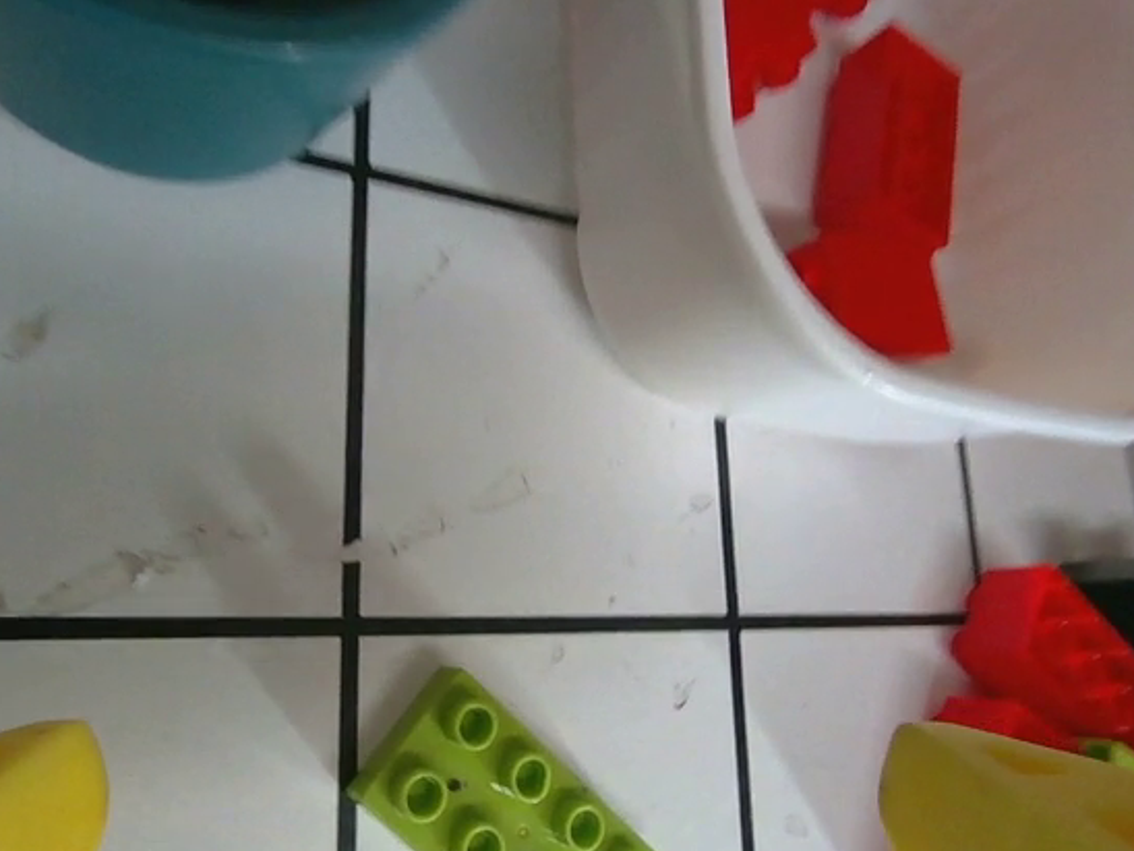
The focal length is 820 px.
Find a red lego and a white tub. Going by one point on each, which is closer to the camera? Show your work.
Red lego: pixel (892, 102), depth ≈ 23.3 cm
White tub: pixel (692, 199), depth ≈ 14.9 cm
Comparison: 14.9 < 23.3
Closer: white tub
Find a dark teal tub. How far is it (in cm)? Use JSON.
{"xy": [147, 81], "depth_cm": 11.6}
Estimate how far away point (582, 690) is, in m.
0.184
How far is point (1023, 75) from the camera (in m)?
0.248
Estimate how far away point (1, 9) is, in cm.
10.8
